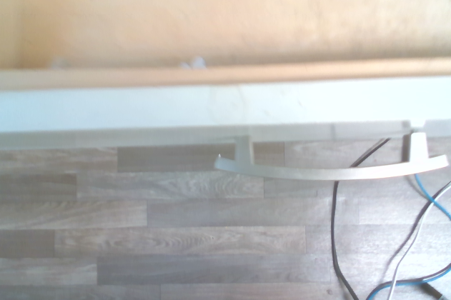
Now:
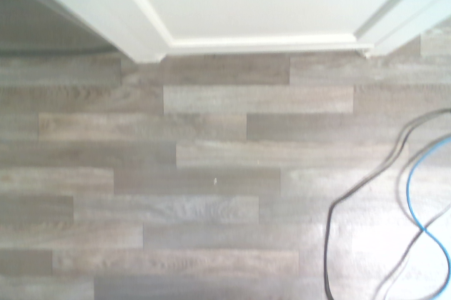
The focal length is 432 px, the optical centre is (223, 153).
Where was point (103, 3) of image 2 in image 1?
out of view
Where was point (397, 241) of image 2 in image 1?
[405, 214]
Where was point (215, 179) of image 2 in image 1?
[219, 155]
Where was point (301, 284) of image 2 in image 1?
[309, 260]
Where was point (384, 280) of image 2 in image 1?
[394, 254]
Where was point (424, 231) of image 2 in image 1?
[433, 203]
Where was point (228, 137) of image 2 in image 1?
hidden
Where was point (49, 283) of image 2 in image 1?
[51, 265]
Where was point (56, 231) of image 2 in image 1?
[59, 210]
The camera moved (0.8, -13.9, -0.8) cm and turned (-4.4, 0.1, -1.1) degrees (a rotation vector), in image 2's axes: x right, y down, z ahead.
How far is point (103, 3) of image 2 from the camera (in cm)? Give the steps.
Match in image 1: out of view, so can't triangulate
Depth by eye ≈ 65.7 cm
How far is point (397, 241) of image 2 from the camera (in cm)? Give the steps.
Match in image 1: (405, 214)
Lens distortion: small
Without the rotation = (405, 214) rotated by (4.4, -0.1, 1.1) degrees = (402, 184)
Disparity in y = 184 − 241 = -57 px
Pixels from centre = 184 − 153 = 31 px
Depth = (focal length × move down − pixels from centre × move ahead) / disparity = (432 × (-13.9) − 31 × (-0.8)) / (-57) = (-6004.8 − (-24.8)) / (-57) = -5980 / (-57) = 104.9 cm
